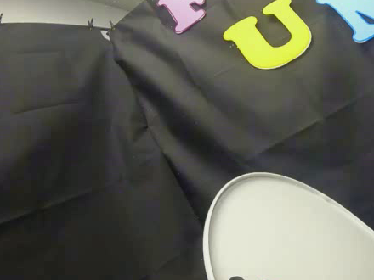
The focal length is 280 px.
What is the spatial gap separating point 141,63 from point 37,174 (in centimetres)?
67.2

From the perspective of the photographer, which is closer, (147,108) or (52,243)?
(52,243)

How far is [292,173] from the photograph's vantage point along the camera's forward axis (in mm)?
896

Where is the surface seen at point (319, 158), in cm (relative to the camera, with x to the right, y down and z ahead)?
(44.0, 6.5, 85.6)

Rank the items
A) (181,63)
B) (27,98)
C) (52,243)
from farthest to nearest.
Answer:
1. (181,63)
2. (27,98)
3. (52,243)

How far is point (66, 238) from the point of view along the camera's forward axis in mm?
774

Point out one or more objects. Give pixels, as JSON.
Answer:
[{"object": "toilet lid", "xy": [309, 253]}]

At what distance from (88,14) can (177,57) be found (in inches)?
50.79

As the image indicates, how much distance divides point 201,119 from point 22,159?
2.155ft

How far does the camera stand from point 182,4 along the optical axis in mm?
1131

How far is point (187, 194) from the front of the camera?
108.0cm

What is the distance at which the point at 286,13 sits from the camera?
0.909 m

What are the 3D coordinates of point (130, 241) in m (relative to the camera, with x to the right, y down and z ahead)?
(-0.207, 0.384, 0.881)

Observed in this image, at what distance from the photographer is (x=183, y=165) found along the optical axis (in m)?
1.072

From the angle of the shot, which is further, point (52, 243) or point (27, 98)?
point (27, 98)

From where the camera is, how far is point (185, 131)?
107.0 centimetres

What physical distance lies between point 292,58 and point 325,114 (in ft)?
0.852

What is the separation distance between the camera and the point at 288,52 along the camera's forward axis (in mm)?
906
